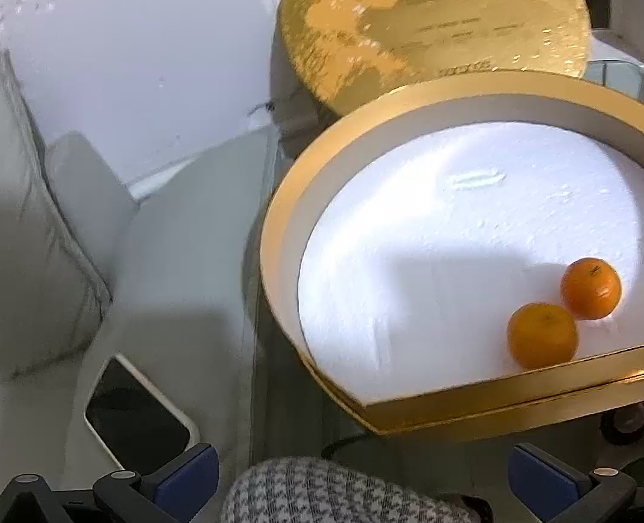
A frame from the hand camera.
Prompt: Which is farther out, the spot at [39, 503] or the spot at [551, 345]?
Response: The spot at [551, 345].

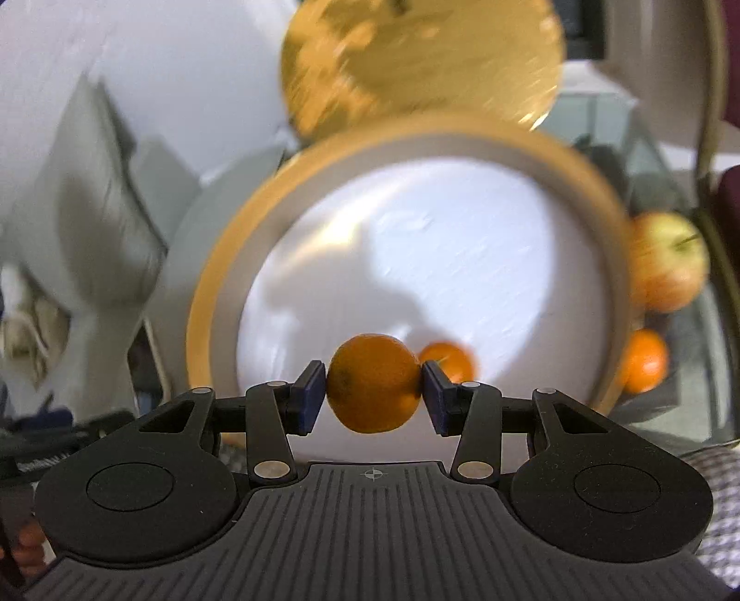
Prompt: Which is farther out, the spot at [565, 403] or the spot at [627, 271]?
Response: The spot at [627, 271].

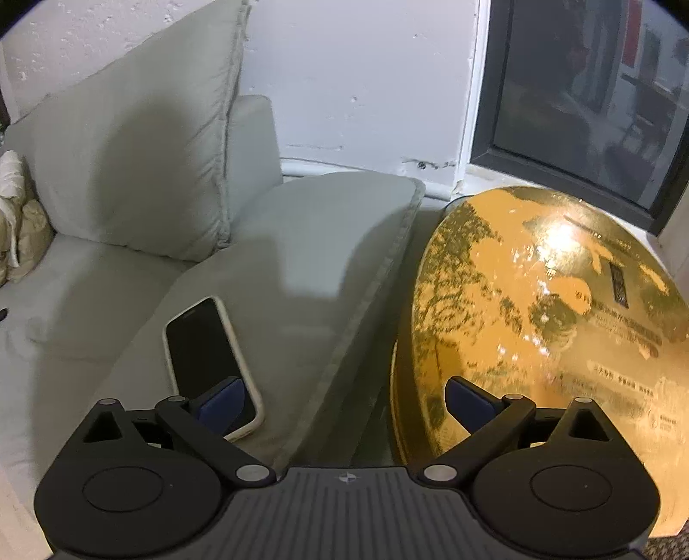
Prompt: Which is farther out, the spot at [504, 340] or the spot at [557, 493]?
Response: The spot at [504, 340].

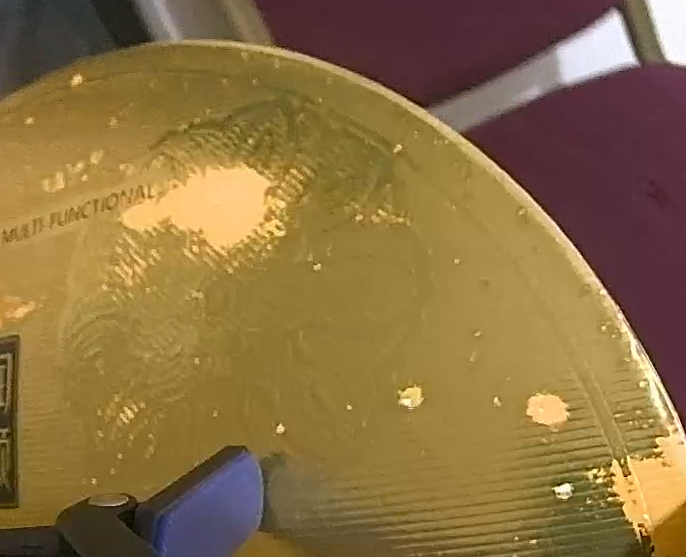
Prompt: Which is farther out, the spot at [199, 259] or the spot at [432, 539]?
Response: The spot at [199, 259].

